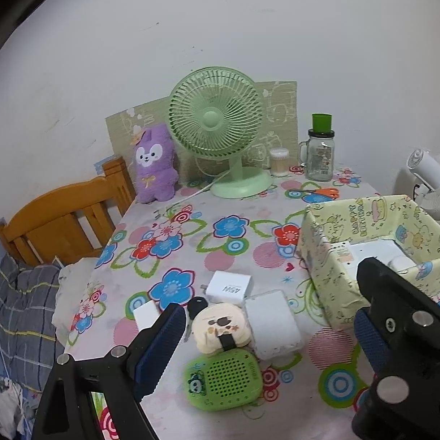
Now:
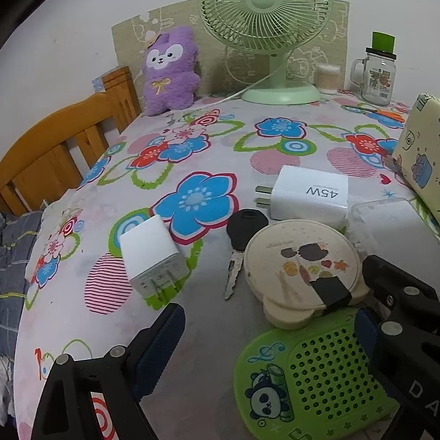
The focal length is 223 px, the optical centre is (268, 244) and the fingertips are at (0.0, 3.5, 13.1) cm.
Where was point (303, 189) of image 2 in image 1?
[222, 288]
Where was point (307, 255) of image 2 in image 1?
[220, 323]
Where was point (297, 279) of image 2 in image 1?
[212, 335]
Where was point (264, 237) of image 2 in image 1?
[202, 315]
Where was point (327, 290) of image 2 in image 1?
[225, 340]
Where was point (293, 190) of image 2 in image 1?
[216, 289]
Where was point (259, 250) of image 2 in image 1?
[198, 321]
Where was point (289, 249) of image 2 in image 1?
[212, 320]
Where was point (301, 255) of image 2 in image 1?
[217, 323]
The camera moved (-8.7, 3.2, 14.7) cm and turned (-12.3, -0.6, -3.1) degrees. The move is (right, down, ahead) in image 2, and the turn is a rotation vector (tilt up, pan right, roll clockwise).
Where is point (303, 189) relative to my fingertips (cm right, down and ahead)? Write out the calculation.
Same point in image 1: (222, 288)
Lens distortion: small
Corrected for the turn = (222, 288) rotated by (12.3, 0.6, 3.1) degrees = (224, 237)
Parallax in x = 224 - 303 = -79 px
Pixels from centre = 224 - 268 = -44 px
Depth = (focal length * move right - pixels from centre * move ahead) / parallax = (223 * (-8.7) - (-44) * 14.7) / (-79) = (-1940.1 - (-646.8)) / (-79) = -1293.3 / (-79) = 16.4 cm
Right of the camera ~ 2.7 cm
Down from the camera ~ -4.1 cm
Offset = (right, down, depth) - fingertips = (2.7, -4.1, 16.4) - (0.0, 3.5, 13.1) = (2.7, -7.6, 3.3) cm
Between the fingers? no
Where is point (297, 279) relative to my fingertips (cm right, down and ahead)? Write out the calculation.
Same point in image 1: (212, 335)
Lens distortion: too large to triangulate
Depth by eye ~ 12.4 cm
Right of the camera = (x - centre x) * depth / focal length = (297 - 268) * 12.4 / 223 = 1.6 cm
Down from the camera = (y - centre y) * depth / focal length = (279 - 244) * 12.4 / 223 = 1.9 cm
Offset = (right, down, depth) - fingertips = (1.6, 1.9, 12.4) - (0.0, 3.5, 13.1) = (1.6, -1.6, -0.7) cm
Between the fingers? maybe
